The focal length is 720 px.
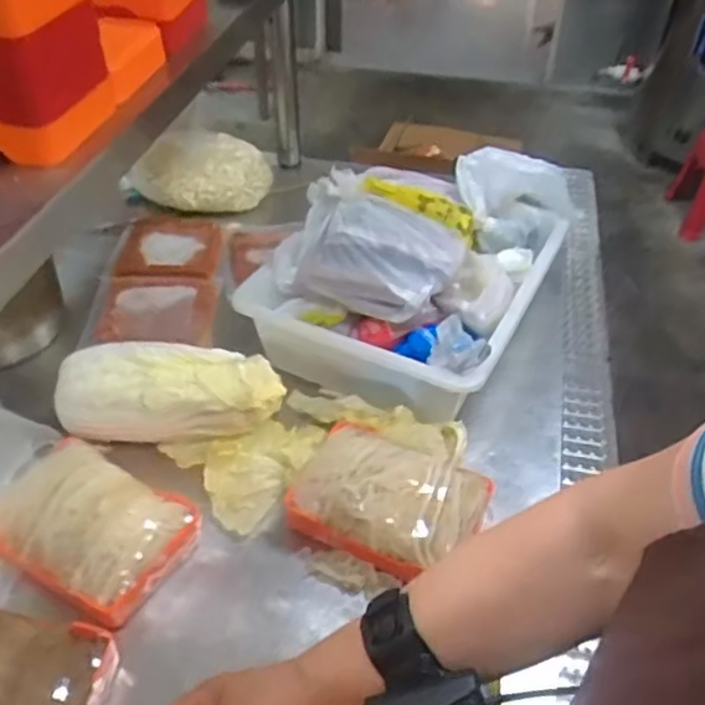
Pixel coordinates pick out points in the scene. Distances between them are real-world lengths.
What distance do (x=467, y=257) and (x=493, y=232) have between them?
4.03 inches

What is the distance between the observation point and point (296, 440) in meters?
0.73

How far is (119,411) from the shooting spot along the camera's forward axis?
0.70 meters

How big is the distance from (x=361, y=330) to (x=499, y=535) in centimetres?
39.1

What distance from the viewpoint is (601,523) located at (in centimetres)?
40.0

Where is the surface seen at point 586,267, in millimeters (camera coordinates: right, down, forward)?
(815, -296, 2515)

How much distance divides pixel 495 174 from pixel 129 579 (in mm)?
594

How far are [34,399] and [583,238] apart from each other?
2116 millimetres

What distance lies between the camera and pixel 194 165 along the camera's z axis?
3.519 feet

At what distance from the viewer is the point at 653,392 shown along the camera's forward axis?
190.0 cm

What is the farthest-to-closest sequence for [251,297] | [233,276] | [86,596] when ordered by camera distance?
1. [233,276]
2. [251,297]
3. [86,596]

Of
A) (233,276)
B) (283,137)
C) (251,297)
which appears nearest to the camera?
(251,297)

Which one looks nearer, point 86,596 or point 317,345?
point 86,596

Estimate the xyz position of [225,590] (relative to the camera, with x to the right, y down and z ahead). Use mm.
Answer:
(-110, 206, 625)

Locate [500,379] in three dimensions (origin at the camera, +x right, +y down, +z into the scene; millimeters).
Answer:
(170, 31, 829)

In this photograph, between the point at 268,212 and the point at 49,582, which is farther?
the point at 268,212

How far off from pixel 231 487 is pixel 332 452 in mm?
102

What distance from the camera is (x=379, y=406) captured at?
2.541 ft

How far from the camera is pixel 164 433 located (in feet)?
2.36

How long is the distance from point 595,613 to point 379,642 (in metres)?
0.13

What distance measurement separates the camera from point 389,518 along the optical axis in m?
0.62

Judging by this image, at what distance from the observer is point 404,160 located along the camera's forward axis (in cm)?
221.1

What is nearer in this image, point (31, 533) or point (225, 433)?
point (31, 533)
